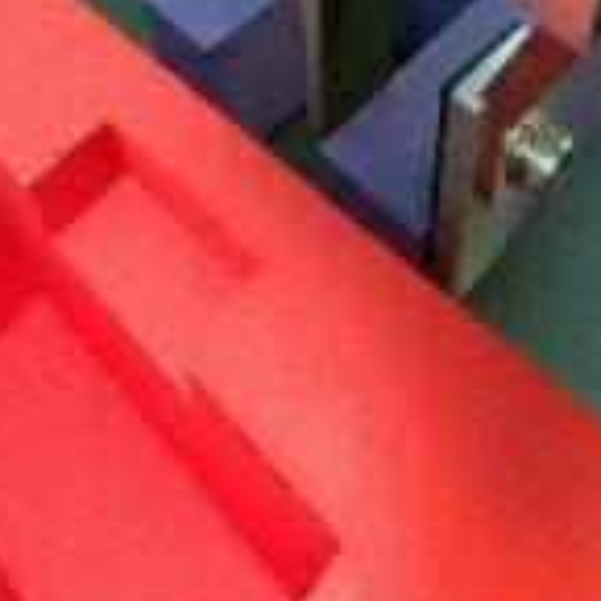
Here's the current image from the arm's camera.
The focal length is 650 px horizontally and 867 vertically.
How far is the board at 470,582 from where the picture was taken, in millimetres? 71mm
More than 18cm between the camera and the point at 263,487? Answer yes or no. No
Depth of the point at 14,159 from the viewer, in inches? 4.6in
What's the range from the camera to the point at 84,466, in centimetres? 13.9cm
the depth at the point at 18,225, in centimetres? 13.8cm
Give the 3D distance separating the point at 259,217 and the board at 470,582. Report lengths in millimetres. 53mm
